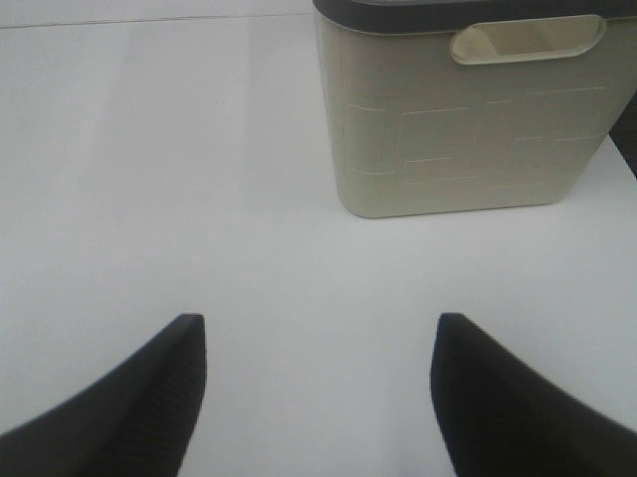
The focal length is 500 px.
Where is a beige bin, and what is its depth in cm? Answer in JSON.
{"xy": [468, 130], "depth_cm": 35.3}
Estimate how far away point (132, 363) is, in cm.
9.2
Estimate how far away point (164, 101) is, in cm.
55.7
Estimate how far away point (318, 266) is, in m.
0.42
